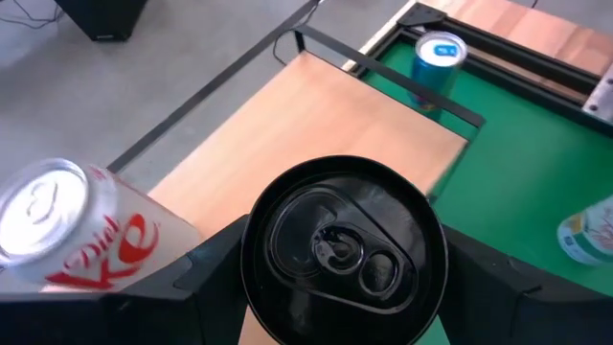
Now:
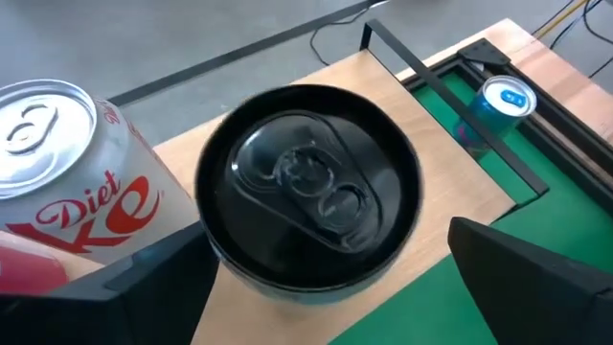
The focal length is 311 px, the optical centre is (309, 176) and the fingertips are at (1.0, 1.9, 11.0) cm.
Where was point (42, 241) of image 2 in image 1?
[75, 285]
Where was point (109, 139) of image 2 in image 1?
[101, 192]
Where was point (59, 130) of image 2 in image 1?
[62, 196]
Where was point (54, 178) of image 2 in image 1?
[69, 233]
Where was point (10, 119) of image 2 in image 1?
[24, 199]
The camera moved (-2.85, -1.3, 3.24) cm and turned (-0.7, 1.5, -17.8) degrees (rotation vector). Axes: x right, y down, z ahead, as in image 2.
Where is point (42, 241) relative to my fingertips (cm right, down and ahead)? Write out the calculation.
Same point in image 1: (75, 285)
Lens distortion: small
With the camera's turn undone = (75, 285) rotated by (0.7, -1.5, 17.8) degrees = (41, 204)
Shift in y = 204 - 241 = -37 px
Pixels from centre = 204 - 176 = 28 px
Depth = (focal length * move down - pixels from centre * move ahead) / shift = (311 * (-1.3) - 28 * 3.24) / (-37) = (-404.3 - 90.72) / (-37) = -495.02 / (-37) = 13.4 cm
Right of the camera ~ -11.7 cm
Down from the camera ~ 2.9 cm
Offset = (right, down, depth) - fingertips = (-11.7, 2.9, 13.4) - (1.0, 1.9, 11.0) = (-12.7, 1.0, 2.4) cm
Between the fingers? no
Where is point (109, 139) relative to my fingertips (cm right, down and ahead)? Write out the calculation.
Same point in image 1: (101, 192)
Lens distortion: small
With the camera's turn undone = (101, 192) rotated by (0.7, -1.5, 17.8) degrees = (95, 122)
Shift in y = 122 - 139 = -17 px
Pixels from centre = 122 - 176 = -54 px
Depth = (focal length * move down - pixels from centre * move ahead) / shift = (311 * (-1.3) - (-54) * 3.24) / (-17) = (-404.3 - (-174.96)) / (-17) = -229.34 / (-17) = 13.5 cm
Right of the camera = (x - centre x) * depth / focal length = (109 - 309) * 13.5 / 311 = -8.7 cm
Down from the camera = (y - centre y) * depth / focal length = (139 - 176) * 13.5 / 311 = -1.6 cm
Offset = (right, down, depth) - fingertips = (-8.7, -1.6, 13.5) - (1.0, 1.9, 11.0) = (-9.7, -3.5, 2.5) cm
Between the fingers? no
